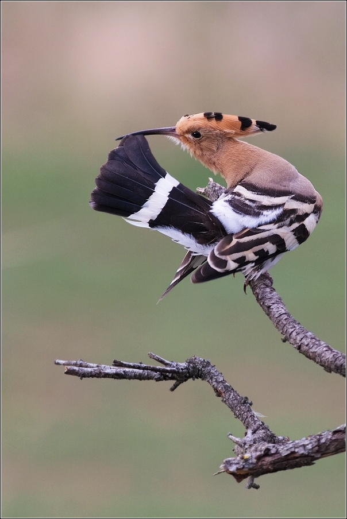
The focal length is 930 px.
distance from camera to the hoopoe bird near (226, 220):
29.4 inches
